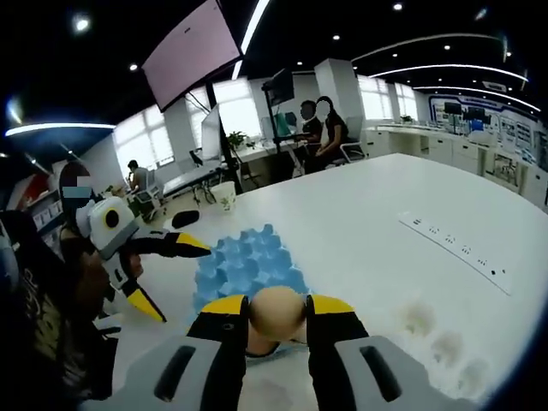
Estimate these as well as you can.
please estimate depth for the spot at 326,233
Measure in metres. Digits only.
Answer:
0.338
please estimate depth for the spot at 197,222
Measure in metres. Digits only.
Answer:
0.529
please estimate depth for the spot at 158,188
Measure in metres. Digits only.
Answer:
3.492
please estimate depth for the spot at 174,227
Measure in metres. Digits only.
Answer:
0.510
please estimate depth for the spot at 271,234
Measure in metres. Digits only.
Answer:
0.316
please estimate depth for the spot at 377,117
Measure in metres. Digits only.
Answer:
4.483
